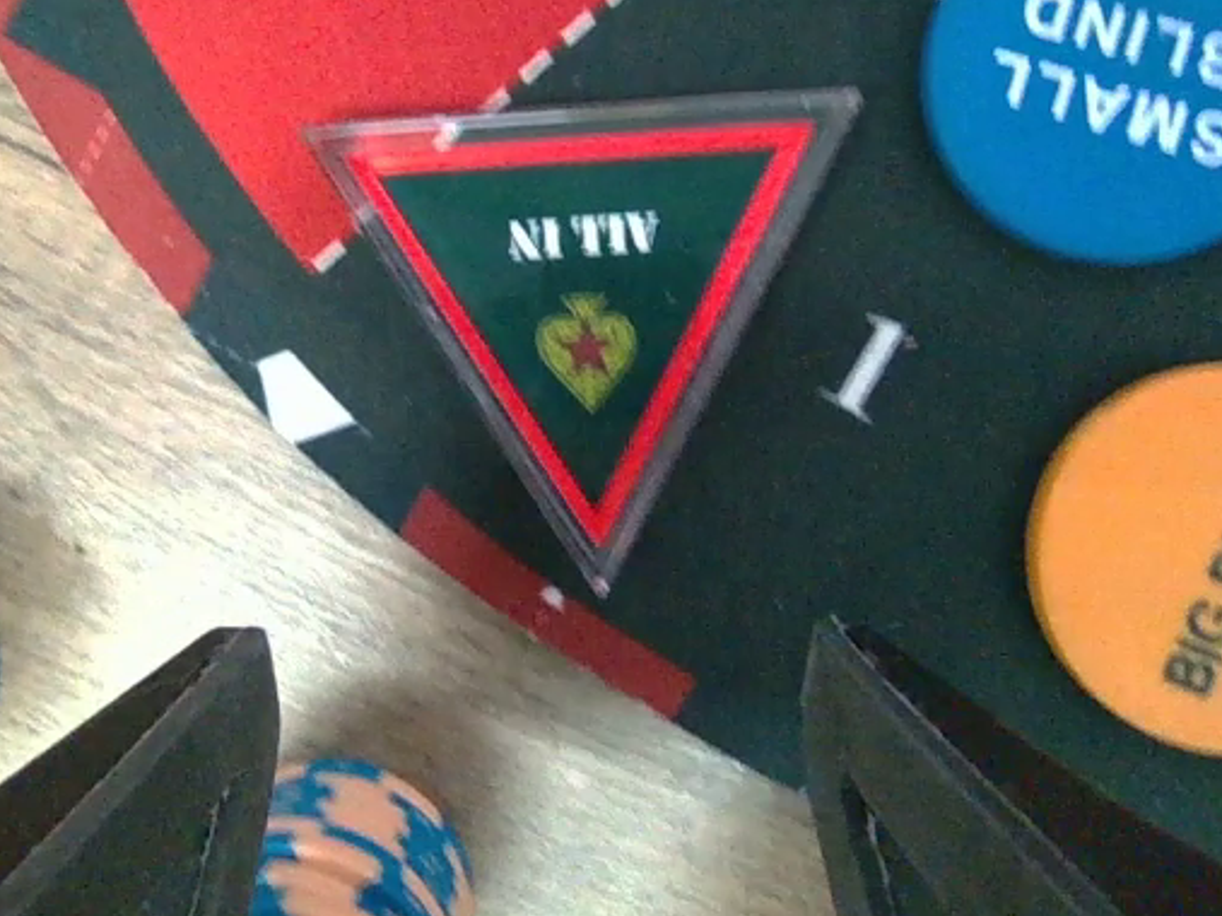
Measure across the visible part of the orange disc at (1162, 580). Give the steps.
Actual size ≈ 4.6 cm
Opposite edges: (1162, 374), (1162, 741)
Apparent size = 741 − 374 = 367 px
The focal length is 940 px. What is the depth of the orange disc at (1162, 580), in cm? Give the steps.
Depth = focal length × actual size ÷ apparent size = 940 × 4.6 ÷ 367 = 11.8 cm
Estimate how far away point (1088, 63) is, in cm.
11.8
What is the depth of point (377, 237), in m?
0.127
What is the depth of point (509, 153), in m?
0.126
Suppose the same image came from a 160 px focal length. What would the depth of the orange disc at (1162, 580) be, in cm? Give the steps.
Depth = focal length × actual size ÷ apparent size = 160 × 4.6 ÷ 367 = 2.0 cm
